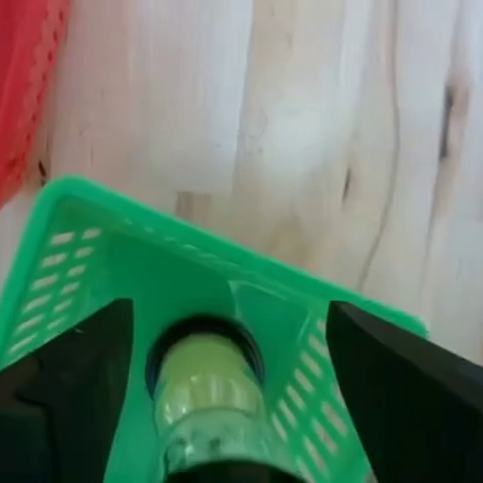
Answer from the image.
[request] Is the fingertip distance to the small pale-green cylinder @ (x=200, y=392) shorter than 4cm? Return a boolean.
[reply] True
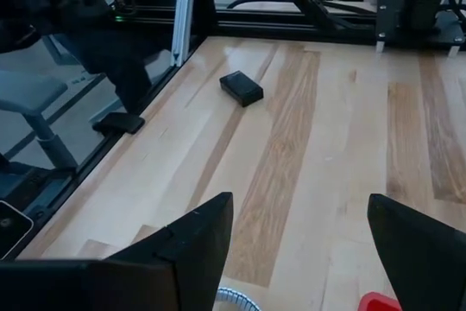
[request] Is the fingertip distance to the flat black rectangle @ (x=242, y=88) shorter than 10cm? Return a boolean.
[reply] False
